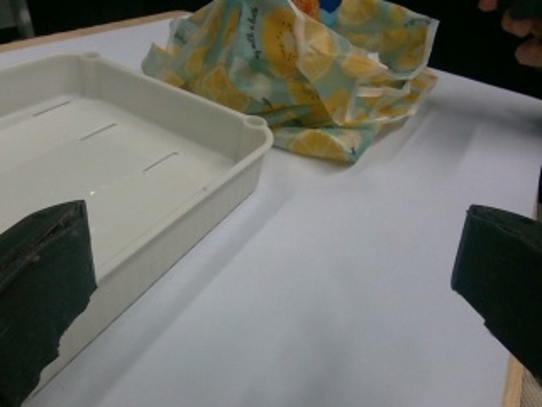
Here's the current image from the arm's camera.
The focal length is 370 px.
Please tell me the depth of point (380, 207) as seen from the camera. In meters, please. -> It's 0.263 m away.
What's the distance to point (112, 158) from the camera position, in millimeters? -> Somewhere near 254 mm.
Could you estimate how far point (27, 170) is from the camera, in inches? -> I'd estimate 9.0 in.
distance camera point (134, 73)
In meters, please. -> It's about 0.282 m away.
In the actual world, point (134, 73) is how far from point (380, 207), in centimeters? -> That's roughly 21.2 cm.
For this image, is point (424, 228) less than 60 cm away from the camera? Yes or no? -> yes
